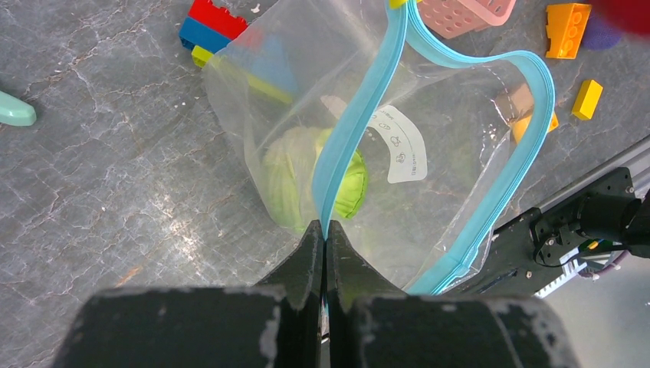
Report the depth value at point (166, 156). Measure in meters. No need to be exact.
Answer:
I'd say 0.32 m.
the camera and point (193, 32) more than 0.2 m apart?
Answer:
yes
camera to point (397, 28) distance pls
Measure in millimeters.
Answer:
The depth is 116 mm.
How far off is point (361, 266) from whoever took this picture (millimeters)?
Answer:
96 mm, roughly.
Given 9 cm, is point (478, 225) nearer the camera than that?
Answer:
no
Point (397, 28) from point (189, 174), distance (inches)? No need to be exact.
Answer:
Best guess: 10 in.
